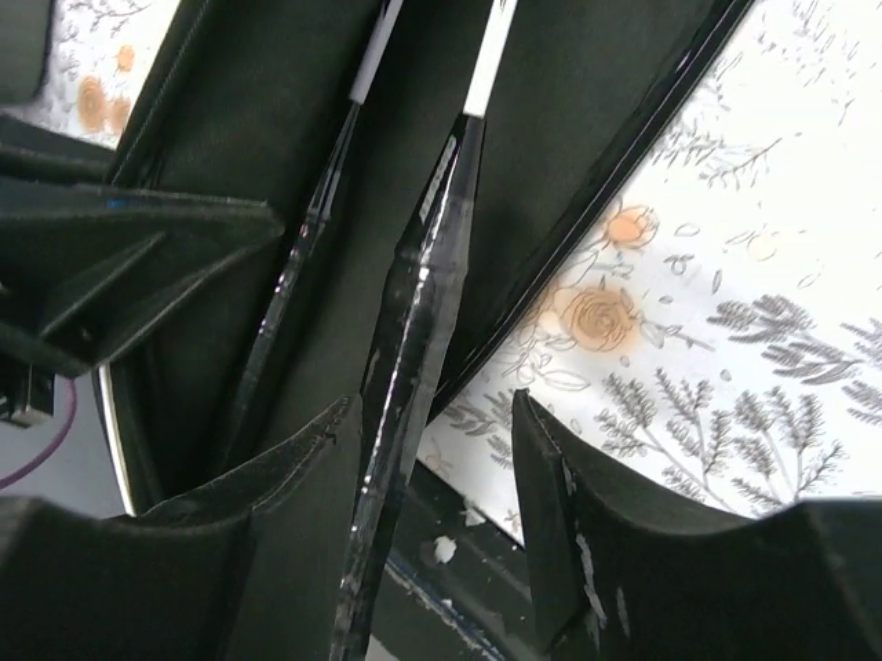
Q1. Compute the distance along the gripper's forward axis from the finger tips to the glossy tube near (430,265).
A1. 46 millimetres

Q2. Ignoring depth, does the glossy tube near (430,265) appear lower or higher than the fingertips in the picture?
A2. higher

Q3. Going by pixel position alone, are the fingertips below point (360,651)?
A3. no

